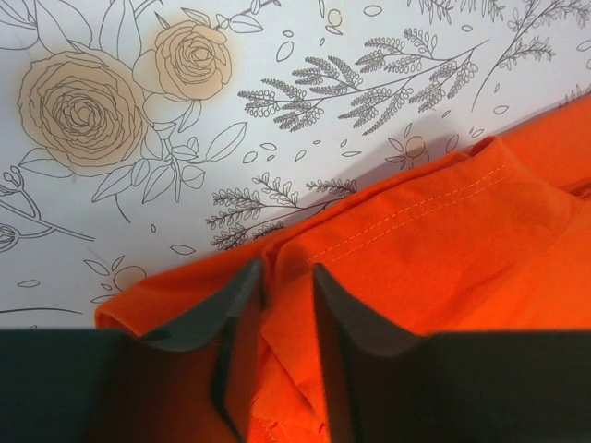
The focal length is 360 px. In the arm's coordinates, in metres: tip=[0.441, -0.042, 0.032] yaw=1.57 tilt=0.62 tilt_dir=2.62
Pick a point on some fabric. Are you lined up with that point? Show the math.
Fabric: pixel (473, 240)
Going straight down, the gripper lands at: (284, 267)
Error right in the image ≈ 0.097 m
Error up in the image ≈ 0.000 m
Image right, in the arm's axes = (cos(yaw), sin(yaw)) = (cos(1.57), sin(1.57)) = (0.001, 1.000)
Image up, in the arm's axes = (-sin(yaw), cos(yaw)) = (-1.000, 0.001)
Move = error right × image right + error up × image up = 0.097 × (0.001, 1.000) + 0.000 × (-1.000, 0.001) = (0.000, 0.097) m
Goal = tip + move = (0.441, -0.042) + (0.000, 0.097) = (0.441, 0.055) m
Length of the move = √(0.000² + 0.097²) = 0.097 m
Lined up (within 0.02 m)? 0.097 ≥ 0.02, so no
